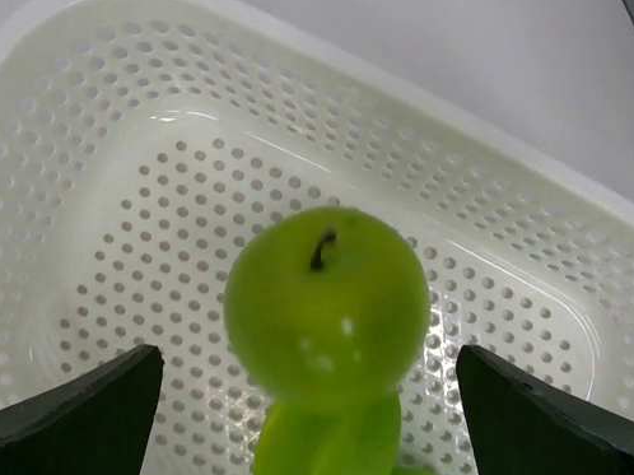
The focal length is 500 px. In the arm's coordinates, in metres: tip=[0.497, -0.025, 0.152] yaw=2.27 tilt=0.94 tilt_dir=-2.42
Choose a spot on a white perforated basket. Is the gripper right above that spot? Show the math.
White perforated basket: at (138, 122)
Going straight down, the gripper lands at: (317, 339)
Gap right in the image ≈ -0.098 m
Gap up in the image ≈ 0.116 m
Image right, in the arm's axes = (cos(yaw), sin(yaw)) = (cos(2.27), sin(2.27)) = (-0.644, 0.765)
Image up, in the arm's axes = (-sin(yaw), cos(yaw)) = (-0.765, -0.644)
Move = gap right × image right + gap up × image up = -0.098 × (-0.644, 0.765) + 0.116 × (-0.765, -0.644) = (-0.026, -0.150) m
Target = tip + move = (0.497, -0.025) + (-0.026, -0.150) = (0.471, -0.175) m
Length of the move = √((-0.026)² + (-0.150)²) = 0.152 m
Lined up (within 0.02 m)? 0.152 ≥ 0.02, so no
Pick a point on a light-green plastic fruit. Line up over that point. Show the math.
Light-green plastic fruit: at (322, 466)
Going straight down, the gripper lands at: (317, 339)
Gap right in the image ≈ 0.004 m
Gap up in the image ≈ -0.053 m
Image right, in the arm's axes = (cos(yaw), sin(yaw)) = (cos(2.27), sin(2.27)) = (-0.644, 0.765)
Image up, in the arm's axes = (-sin(yaw), cos(yaw)) = (-0.765, -0.644)
Move = gap right × image right + gap up × image up = 0.004 × (-0.644, 0.765) + (-0.053) × (-0.765, -0.644) = (0.038, 0.037) m
Target = tip + move = (0.497, -0.025) + (0.038, 0.037) = (0.535, 0.012) m
Length of the move = √(0.038² + 0.037²) = 0.053 m
Lined up before moving (within 0.02 m)? 0.053 ≥ 0.02, so no
